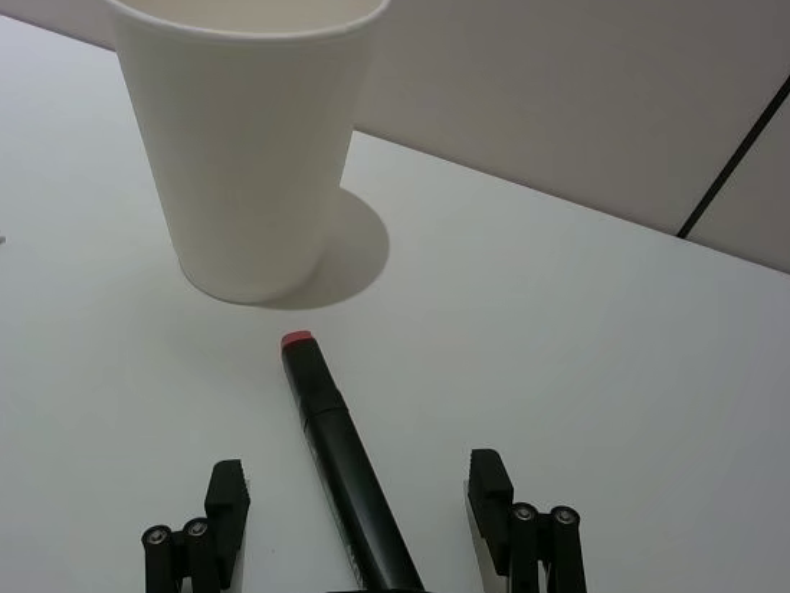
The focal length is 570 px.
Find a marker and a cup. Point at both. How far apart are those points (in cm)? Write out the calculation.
Marker: pixel (382, 563), depth ~ 15.2 cm
Cup: pixel (245, 62), depth ~ 14.4 cm
Gap in the image plane ~ 13.6 cm
Depth gap = 15.2 - 14.4 = 0.8 cm
Straight-line distance = sqrt(gap in the image plane**2 + depth gap**2) = sqrt(13.6**2 + 0.8**2) = 13.6 cm
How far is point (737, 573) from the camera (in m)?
0.170
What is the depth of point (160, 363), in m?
0.203
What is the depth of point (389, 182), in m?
0.274
